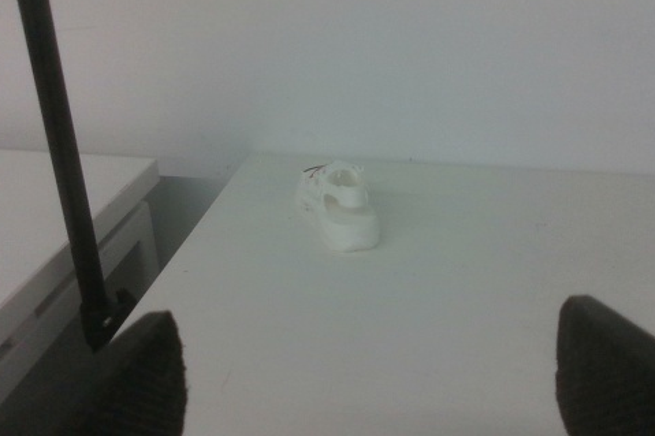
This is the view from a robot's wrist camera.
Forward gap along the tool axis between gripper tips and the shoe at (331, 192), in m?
Looks like 0.381 m.
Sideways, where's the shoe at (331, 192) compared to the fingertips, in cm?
Probably 2.2 cm left.
